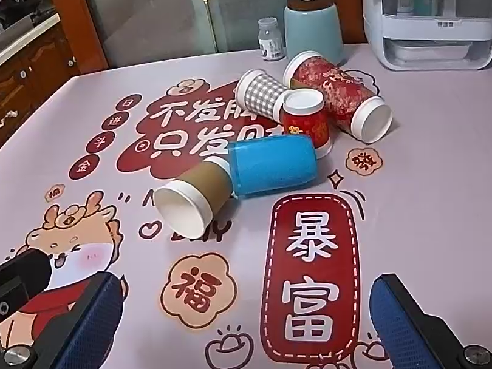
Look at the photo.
A cursor meant for the teal canister was placed on the brown paper cup @ column 187, row 203 by mistake. Which direction, as seen in this photo, corrects it: right or left?
1: left
2: right
2
A cursor meant for the teal canister was placed on the brown paper cup @ column 187, row 203 by mistake. Which direction, as seen in this photo, corrects it: left or right?
1: right
2: left
1
If the blue cup @ column 265, row 165 and the teal canister swapped places, would the blue cup @ column 265, row 165 end up farther from the camera than it is now?
1: no
2: yes
2
